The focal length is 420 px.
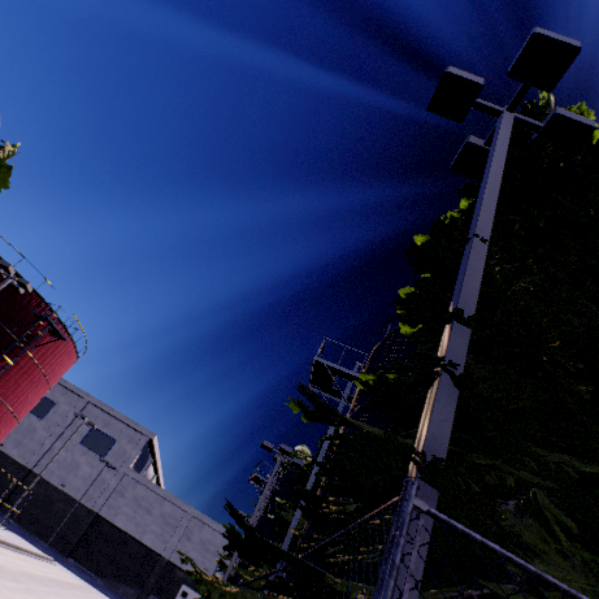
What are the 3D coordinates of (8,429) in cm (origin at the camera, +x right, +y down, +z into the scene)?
(-2145, 953, 2951)

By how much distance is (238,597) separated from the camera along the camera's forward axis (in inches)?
154

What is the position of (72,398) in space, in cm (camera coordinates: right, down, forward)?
(-3150, 1358, 5586)

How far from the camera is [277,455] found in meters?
23.0

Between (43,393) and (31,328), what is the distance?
23.9ft

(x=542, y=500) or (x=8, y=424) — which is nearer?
(x=542, y=500)

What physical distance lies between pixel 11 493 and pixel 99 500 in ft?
33.5

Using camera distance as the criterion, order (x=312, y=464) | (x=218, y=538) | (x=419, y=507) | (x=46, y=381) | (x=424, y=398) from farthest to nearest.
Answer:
1. (x=218, y=538)
2. (x=46, y=381)
3. (x=312, y=464)
4. (x=424, y=398)
5. (x=419, y=507)

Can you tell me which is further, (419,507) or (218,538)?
(218,538)

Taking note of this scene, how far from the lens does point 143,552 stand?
2030 inches

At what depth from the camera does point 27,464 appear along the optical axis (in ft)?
163

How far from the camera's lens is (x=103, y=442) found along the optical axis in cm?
5383

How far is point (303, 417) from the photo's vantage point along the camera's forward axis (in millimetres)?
5263

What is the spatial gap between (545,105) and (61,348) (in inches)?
1286

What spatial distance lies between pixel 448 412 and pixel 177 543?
55.8 m

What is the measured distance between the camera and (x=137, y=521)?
49.8m

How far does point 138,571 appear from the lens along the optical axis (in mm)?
50423

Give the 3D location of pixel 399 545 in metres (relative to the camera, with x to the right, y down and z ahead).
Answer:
(0.46, 1.15, 2.05)

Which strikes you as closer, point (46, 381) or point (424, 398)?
point (424, 398)

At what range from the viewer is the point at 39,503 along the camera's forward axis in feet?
159

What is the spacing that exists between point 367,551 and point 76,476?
57883mm

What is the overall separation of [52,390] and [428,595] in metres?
63.1

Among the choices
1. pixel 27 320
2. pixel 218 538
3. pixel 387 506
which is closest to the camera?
pixel 387 506
